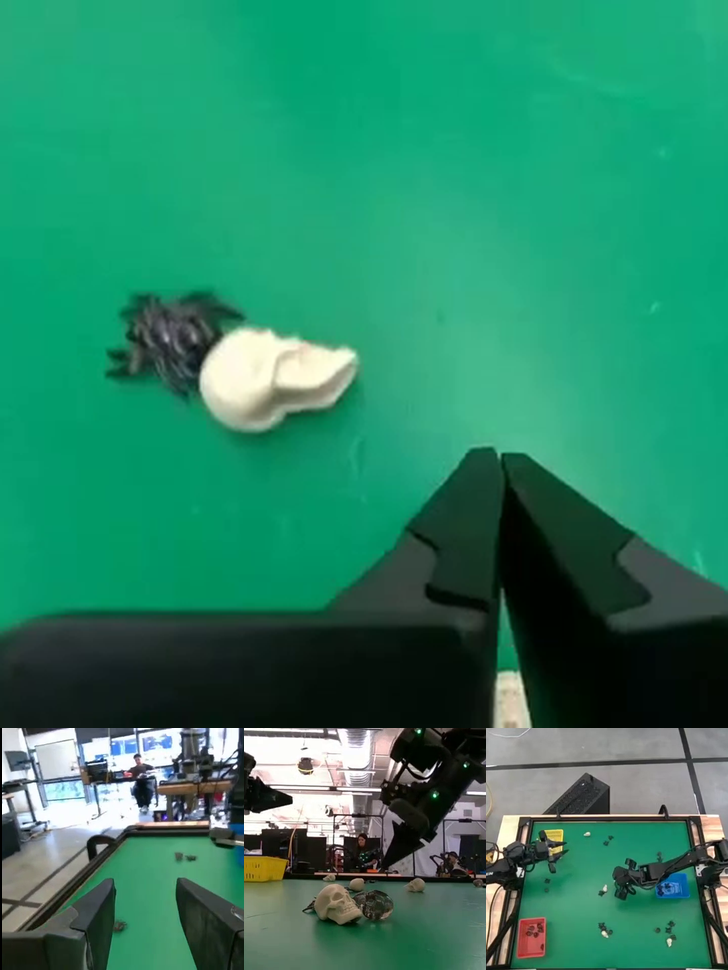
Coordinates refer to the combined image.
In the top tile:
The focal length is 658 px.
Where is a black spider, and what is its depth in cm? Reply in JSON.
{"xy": [162, 336], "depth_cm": 16.1}
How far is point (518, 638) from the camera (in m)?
0.088
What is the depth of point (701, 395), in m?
0.159
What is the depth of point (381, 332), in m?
0.164
